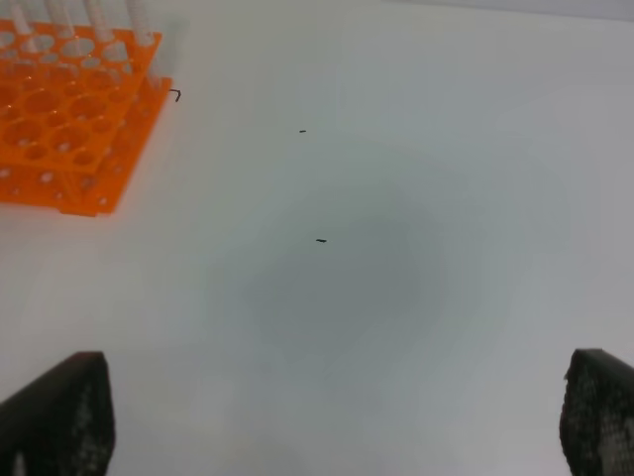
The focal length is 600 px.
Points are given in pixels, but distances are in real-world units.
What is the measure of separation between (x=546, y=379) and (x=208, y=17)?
20.01 inches

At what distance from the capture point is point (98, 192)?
1.569 feet

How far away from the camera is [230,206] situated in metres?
0.49

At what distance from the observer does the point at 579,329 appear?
0.42 meters

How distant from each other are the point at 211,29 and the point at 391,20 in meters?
0.20

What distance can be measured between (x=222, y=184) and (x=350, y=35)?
251 mm

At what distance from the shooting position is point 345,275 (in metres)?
0.45

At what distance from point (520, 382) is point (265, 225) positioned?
219mm

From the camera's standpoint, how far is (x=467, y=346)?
414mm

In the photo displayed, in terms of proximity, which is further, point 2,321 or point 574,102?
point 574,102

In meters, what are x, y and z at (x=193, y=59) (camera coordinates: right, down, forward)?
(-0.128, -0.184, 0.621)

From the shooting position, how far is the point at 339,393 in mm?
392

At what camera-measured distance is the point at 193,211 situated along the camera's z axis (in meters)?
0.49

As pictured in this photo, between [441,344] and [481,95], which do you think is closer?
[441,344]

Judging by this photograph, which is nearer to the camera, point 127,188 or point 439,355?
point 439,355

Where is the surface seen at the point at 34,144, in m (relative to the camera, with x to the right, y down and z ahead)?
(-0.212, -0.070, 0.453)

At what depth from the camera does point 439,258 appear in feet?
1.51

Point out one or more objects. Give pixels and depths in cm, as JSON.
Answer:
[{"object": "rack", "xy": [60, 129], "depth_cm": 46.3}]
